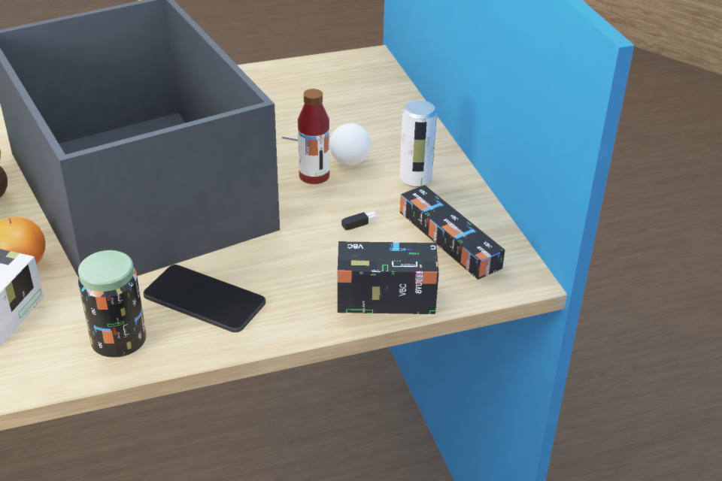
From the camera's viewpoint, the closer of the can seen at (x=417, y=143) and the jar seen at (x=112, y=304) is the jar.
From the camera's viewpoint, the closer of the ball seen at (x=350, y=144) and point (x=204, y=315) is point (x=204, y=315).
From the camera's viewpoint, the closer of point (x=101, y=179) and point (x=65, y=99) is point (x=101, y=179).
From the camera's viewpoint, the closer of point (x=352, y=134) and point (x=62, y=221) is point (x=62, y=221).
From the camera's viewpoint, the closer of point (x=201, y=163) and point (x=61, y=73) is point (x=201, y=163).
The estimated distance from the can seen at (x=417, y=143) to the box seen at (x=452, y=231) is 0.6 feet.
